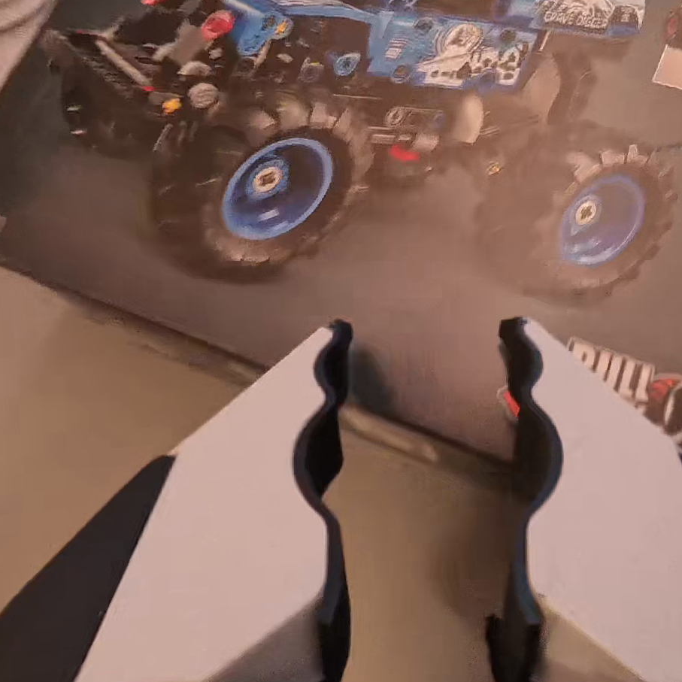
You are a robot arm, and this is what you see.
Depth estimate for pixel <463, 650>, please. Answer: 0.192 meters
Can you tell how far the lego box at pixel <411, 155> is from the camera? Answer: 0.179 meters
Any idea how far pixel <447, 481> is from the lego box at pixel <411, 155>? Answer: 0.111 meters
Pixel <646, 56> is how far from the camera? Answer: 0.170 meters
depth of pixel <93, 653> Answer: 0.067 meters
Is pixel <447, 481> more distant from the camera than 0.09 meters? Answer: yes
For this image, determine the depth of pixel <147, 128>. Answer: 0.206 meters
